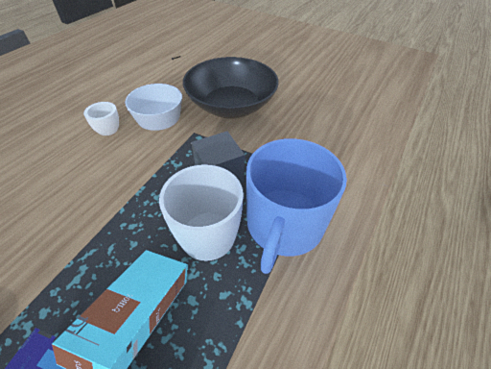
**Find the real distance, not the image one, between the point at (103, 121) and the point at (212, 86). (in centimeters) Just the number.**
20

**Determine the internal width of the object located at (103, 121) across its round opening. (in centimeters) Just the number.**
4

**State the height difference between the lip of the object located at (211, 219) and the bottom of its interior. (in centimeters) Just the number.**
7

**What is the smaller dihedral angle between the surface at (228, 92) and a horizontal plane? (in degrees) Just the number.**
0

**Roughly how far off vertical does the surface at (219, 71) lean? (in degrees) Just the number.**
36

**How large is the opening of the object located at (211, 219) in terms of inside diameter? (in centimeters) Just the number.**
7

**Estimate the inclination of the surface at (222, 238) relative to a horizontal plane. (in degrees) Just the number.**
85

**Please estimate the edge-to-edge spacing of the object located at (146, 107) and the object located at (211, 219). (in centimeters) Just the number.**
17

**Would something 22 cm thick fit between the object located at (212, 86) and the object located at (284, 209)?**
Nope

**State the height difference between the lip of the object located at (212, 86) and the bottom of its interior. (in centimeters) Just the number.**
4

